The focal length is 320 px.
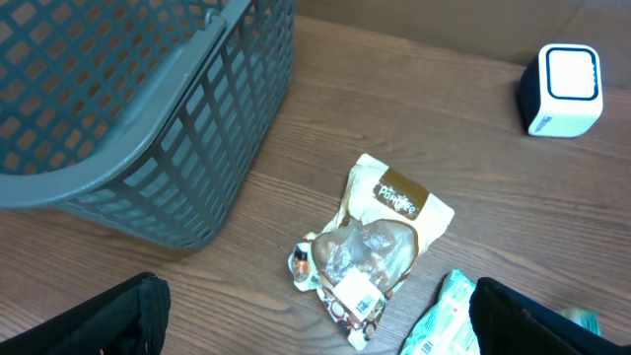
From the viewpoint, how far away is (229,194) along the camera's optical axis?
39.9 cm

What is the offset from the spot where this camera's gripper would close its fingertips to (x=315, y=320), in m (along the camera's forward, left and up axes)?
(0.299, 0.002, -0.142)

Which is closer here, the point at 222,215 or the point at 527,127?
the point at 222,215

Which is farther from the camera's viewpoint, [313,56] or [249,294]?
[313,56]

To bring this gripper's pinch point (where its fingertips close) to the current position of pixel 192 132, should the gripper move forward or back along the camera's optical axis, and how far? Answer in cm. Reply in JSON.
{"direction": "forward", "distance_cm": 17.0}

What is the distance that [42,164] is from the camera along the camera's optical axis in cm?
39.2

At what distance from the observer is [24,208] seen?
19.1 centimetres

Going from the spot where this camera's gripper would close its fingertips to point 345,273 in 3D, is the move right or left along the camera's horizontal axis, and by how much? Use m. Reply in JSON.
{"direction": "right", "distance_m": 0.035}

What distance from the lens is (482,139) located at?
51.8 centimetres

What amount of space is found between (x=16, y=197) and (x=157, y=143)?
0.277ft

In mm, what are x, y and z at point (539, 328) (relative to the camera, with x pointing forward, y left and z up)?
(67, -47, -32)

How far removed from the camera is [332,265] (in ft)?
1.26

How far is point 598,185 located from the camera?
18.68 inches

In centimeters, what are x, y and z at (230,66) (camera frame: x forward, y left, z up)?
(29.2, 7.9, 10.3)

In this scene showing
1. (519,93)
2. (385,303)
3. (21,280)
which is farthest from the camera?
(519,93)

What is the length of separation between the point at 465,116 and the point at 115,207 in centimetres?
51.9

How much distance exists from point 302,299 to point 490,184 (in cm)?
32.2

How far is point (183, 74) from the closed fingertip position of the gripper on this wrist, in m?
0.19

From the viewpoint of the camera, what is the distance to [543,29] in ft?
1.76

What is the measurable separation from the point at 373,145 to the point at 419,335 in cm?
27.8

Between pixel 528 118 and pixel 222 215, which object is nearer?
pixel 222 215

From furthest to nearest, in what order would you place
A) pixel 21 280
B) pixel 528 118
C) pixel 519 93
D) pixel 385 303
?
pixel 519 93 → pixel 528 118 → pixel 21 280 → pixel 385 303

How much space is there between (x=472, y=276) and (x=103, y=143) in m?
0.56

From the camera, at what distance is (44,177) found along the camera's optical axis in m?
0.20

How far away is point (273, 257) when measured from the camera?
431 millimetres

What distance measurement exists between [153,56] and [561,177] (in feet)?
2.27

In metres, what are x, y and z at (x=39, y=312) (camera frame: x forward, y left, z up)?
(0.403, 0.352, -0.170)
